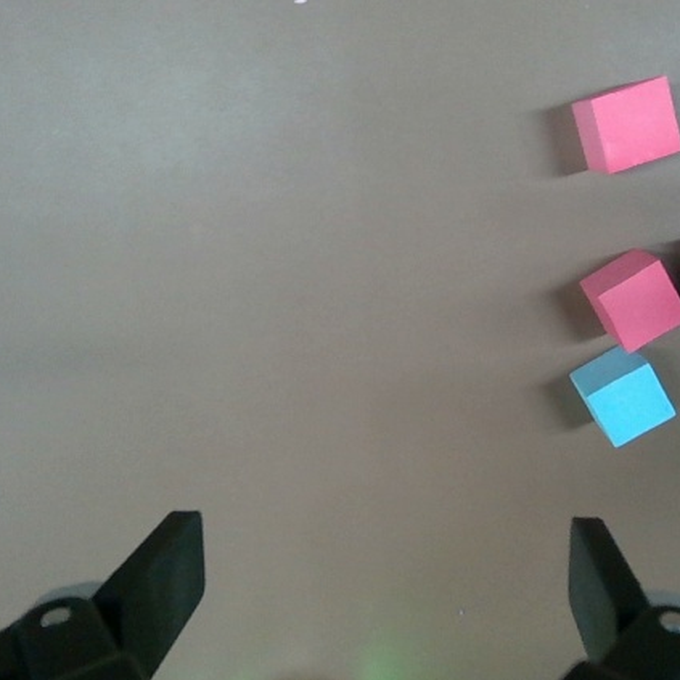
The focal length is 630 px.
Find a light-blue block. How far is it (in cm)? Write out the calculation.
Pixel: (621, 389)
Edge pixels: (601, 355), (645, 431)
Span in pixels = √((645 - 601)² + (431 - 355)²) = 88 px
Physical span ≈ 7.9 cm
Depth = focal length · physical span / span in pixels = 630 · 7.9 / 88 = 56.6 cm
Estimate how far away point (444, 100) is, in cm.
52.6
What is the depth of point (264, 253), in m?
0.554
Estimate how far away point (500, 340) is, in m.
0.584
